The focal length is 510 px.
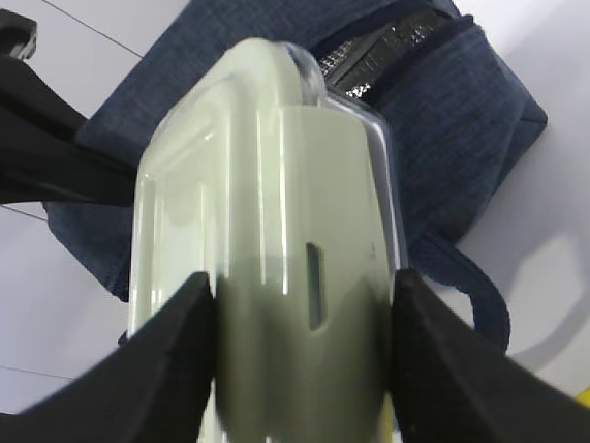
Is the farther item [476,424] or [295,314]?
[295,314]

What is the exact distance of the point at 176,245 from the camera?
0.520ft

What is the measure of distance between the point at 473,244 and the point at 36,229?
1.030 meters

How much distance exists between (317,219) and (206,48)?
0.130m

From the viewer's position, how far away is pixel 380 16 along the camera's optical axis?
198mm

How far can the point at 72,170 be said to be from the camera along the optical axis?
21.7cm

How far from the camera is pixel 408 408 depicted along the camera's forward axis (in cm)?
10.3

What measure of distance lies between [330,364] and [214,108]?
6.8 cm

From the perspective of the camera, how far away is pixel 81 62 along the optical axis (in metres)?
0.961

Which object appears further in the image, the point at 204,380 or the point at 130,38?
the point at 130,38

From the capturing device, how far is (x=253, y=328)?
10.4cm

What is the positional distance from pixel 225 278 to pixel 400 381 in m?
0.043

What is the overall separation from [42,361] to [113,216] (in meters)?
1.233

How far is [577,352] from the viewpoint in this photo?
0.262 meters

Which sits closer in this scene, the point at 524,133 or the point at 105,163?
the point at 105,163

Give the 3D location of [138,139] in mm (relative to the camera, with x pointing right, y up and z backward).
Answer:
(-66, 35, -216)

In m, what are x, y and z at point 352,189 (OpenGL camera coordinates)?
(0.013, 0.007, -0.111)

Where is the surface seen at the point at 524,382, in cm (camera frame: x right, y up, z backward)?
(3.4, -2.3, -7.5)

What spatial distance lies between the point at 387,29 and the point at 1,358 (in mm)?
1335

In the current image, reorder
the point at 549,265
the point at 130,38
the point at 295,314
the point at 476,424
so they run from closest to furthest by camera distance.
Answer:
the point at 476,424 < the point at 295,314 < the point at 549,265 < the point at 130,38

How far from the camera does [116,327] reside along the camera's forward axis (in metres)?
1.346

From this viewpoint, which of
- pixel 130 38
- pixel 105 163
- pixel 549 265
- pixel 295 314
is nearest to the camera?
pixel 295 314

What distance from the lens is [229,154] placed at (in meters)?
0.115
